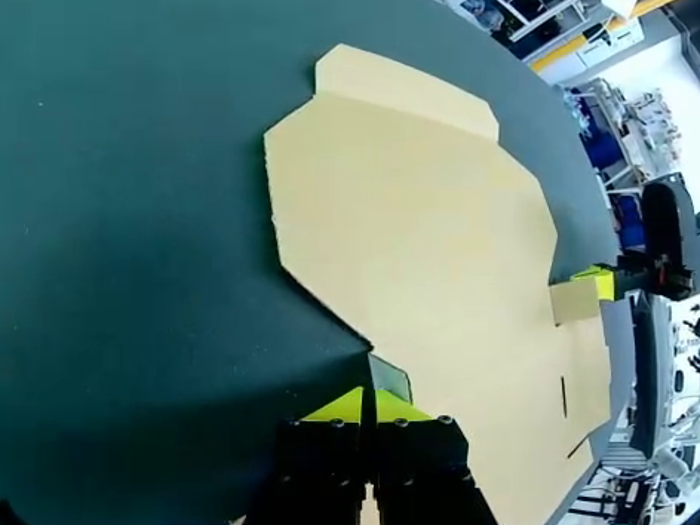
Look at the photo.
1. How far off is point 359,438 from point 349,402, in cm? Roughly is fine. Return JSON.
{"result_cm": 2}
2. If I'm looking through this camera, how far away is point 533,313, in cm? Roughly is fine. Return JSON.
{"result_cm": 21}
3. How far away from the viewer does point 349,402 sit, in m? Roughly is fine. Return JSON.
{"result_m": 0.09}
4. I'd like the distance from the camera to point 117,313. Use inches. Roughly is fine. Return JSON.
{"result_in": 4}
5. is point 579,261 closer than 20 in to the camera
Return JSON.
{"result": true}
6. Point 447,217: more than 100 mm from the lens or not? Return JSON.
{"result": true}
